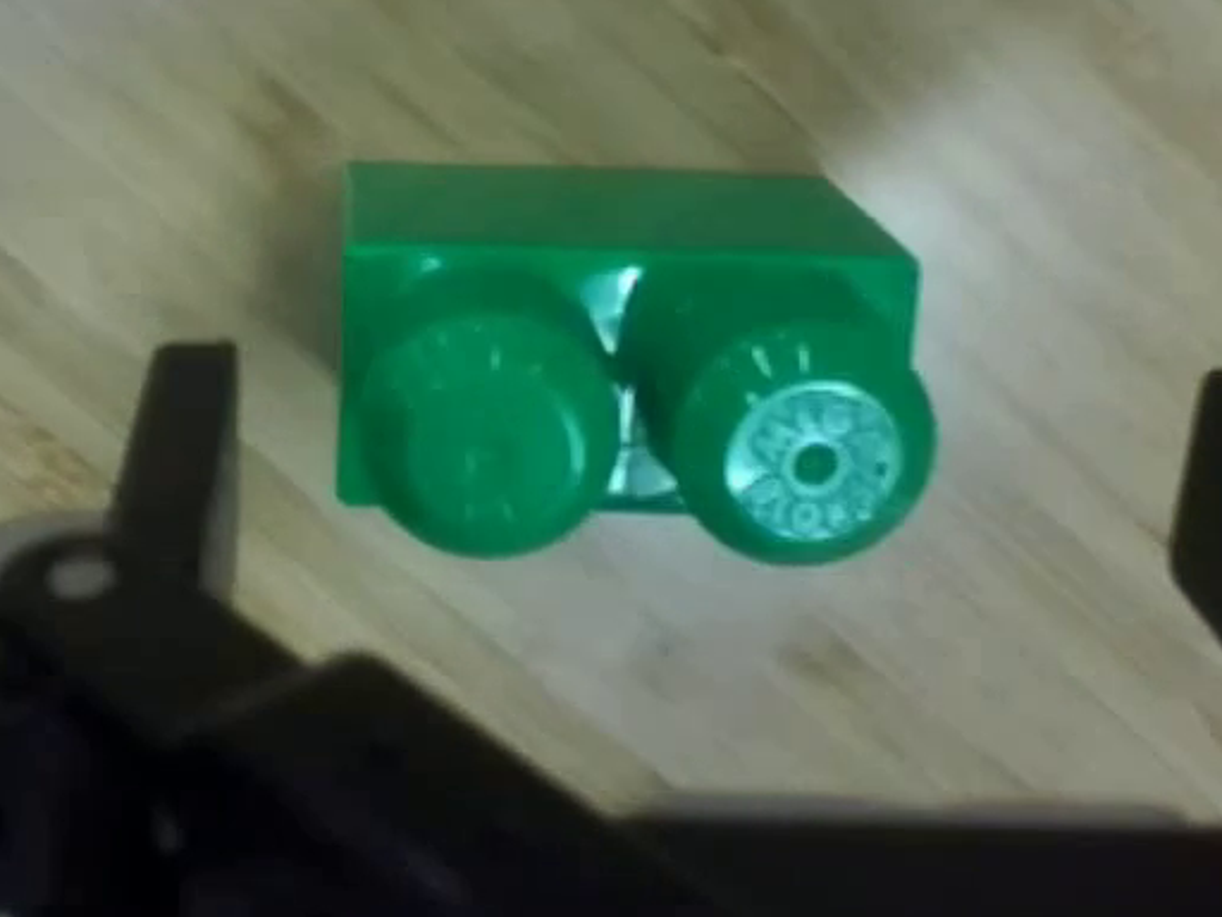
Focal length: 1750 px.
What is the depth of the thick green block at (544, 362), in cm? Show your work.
Real size ≈ 5.6 cm
Edges: (343, 357), (913, 372)
Size in the image = √((913 − 343)² + (372 − 357)²) = 570 px
Distance = focal length × real size / size in the image = 1750 × 5.6 / 570 = 17.2 cm
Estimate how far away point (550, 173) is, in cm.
22.3
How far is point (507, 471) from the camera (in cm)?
16.7
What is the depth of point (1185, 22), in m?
0.227
